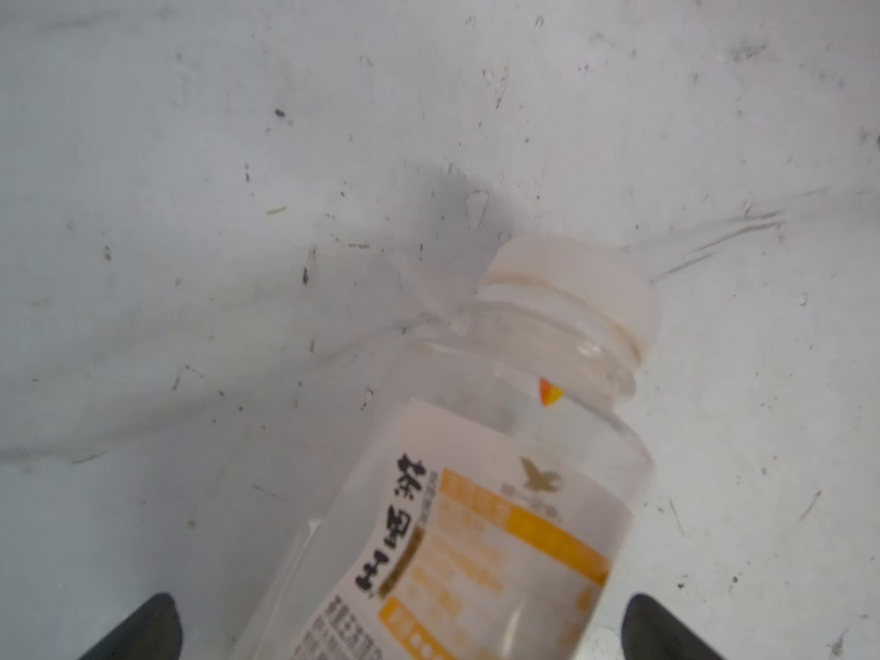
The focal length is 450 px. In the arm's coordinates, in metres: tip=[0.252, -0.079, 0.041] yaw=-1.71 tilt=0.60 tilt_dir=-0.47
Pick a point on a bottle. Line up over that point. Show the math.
Bottle: pixel (410, 640)
Where the gripper would land: (402, 626)
Offset right in the image: about -0.006 m
Offset up in the image: about 0.011 m, after correcting for the viewing angle (in raw pixels, the point is below the landing spot)
Image right, in the arm's axes = (cos(yaw), sin(yaw)) = (cos(-1.71), sin(-1.71)) = (-0.139, -0.990)
Image up, in the arm's axes = (-sin(yaw), cos(yaw)) = (0.990, -0.139)
Move = offset right * image right + offset up * image up = -0.006 * (-0.139, -0.990) + 0.011 * (0.990, -0.139) = (0.012, 0.004) m
New position = tip + move = (0.252, -0.079) + (0.012, 0.004) = (0.264, -0.075) m
Distance to move = sqrt(0.012^2 + 0.004^2) = 0.013 m
Lined up already (within 0.02 m)? 0.013 < 0.02, so yes
